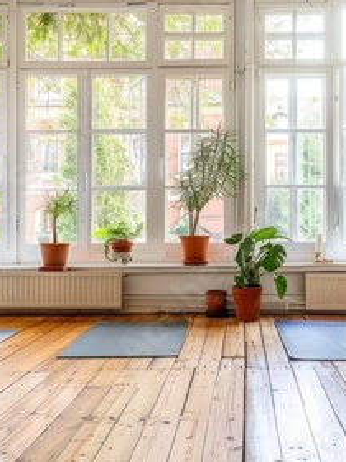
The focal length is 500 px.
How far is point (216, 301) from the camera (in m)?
4.48
